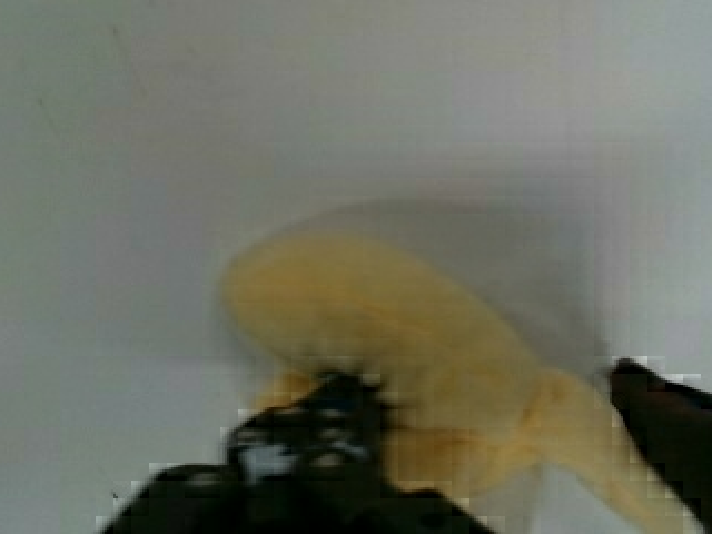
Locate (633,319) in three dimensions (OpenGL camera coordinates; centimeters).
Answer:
(6.8, -1.3, -16.8)

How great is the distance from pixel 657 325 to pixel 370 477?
9.8cm

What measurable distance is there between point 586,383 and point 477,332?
0.099 feet

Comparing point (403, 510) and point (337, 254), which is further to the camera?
point (337, 254)

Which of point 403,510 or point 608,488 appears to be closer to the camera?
point 403,510

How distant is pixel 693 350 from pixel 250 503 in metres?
0.116

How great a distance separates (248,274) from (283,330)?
0.054ft

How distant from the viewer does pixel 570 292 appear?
170mm

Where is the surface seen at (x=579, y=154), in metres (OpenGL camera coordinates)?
(0.054, 0.027, -0.165)

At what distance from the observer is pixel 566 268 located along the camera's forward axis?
169 mm

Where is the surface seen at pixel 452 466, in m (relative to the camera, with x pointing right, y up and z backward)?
(0.022, -0.046, -0.159)

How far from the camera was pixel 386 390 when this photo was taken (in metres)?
0.160

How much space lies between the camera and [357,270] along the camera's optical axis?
166 mm

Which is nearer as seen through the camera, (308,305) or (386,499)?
(386,499)

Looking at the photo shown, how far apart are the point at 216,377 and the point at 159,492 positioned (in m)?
0.076

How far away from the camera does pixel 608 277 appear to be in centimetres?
16.8

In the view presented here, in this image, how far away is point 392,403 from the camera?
0.159m

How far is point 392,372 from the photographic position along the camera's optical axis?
0.525ft

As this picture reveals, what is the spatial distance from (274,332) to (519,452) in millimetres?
64

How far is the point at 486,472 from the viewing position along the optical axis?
0.525 feet

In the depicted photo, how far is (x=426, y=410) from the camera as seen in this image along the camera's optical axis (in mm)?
159
